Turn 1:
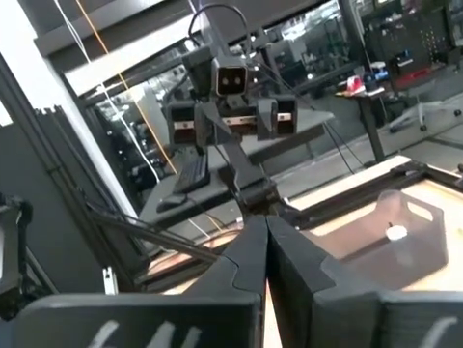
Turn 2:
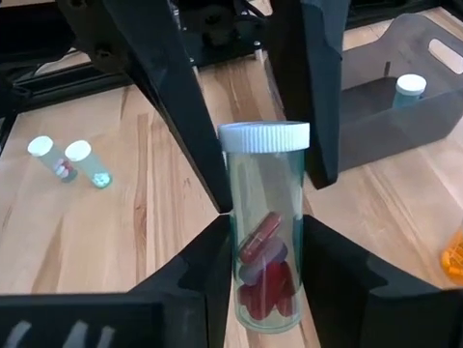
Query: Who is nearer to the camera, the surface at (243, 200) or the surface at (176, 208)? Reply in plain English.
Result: Should be the surface at (243, 200).
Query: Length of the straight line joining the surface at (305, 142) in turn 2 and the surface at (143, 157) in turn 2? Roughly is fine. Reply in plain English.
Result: Estimated: 0.3 m.
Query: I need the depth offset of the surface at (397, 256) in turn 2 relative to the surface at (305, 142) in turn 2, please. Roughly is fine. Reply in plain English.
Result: About 0.2 m further away.
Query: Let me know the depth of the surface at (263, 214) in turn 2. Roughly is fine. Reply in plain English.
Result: 0.1 m from the camera.
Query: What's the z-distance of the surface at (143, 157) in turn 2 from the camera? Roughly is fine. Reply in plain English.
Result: Around 0.4 m.
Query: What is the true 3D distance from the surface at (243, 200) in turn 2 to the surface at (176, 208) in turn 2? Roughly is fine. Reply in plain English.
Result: It's about 0.3 m.
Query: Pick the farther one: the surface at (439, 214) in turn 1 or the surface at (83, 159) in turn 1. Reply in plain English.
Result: The surface at (83, 159) in turn 1, by depth.
